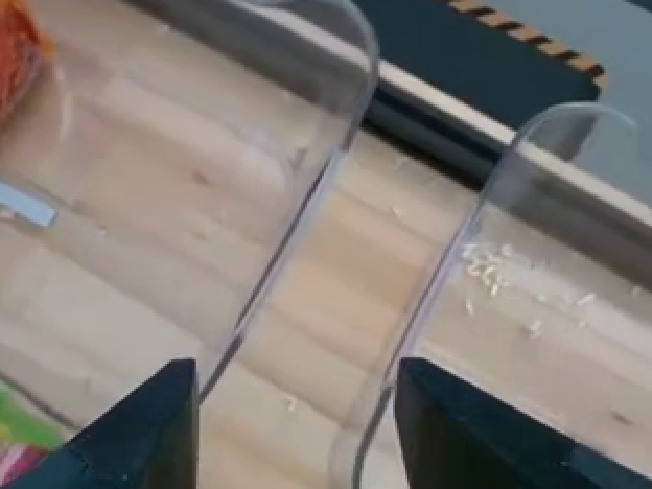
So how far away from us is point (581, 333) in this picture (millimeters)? 336
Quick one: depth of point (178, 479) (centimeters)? 8.4
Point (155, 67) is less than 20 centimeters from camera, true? No
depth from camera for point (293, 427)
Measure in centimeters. 30.1
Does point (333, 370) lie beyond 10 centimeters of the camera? Yes
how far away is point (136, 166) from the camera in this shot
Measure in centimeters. 32.6
